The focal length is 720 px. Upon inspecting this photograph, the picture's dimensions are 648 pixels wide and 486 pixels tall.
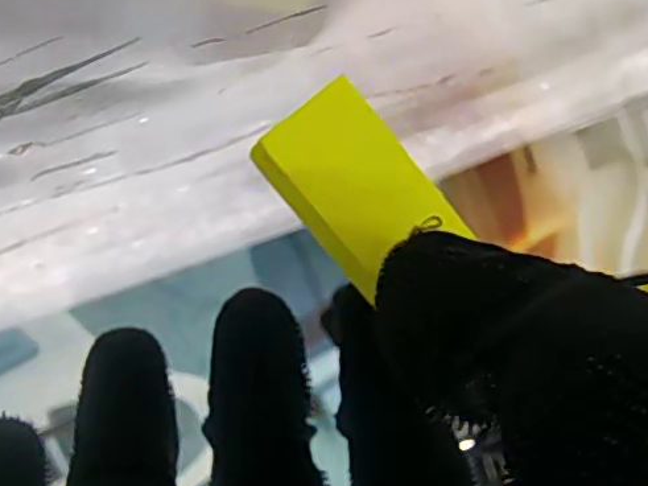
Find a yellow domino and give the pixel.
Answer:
(354, 184)

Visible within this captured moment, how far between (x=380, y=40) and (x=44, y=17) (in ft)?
0.240

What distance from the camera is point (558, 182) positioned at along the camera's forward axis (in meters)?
1.594

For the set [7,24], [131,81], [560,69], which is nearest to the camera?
[7,24]

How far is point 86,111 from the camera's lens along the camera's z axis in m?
0.112

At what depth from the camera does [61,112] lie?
10.6cm

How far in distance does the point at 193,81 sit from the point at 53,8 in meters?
0.042

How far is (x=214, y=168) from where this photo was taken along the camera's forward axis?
0.209 meters

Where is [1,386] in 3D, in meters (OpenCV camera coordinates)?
(-0.323, 0.145, 0.716)

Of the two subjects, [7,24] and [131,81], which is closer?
[7,24]

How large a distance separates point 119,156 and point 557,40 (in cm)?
13.5

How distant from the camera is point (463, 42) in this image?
16.8 centimetres

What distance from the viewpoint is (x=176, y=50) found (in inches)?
3.94

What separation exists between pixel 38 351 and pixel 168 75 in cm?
71.6

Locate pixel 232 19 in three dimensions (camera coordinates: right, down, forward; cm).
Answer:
(-1.2, -2.9, 9.8)

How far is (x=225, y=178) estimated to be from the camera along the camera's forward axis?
0.790ft

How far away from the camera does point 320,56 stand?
0.133 m
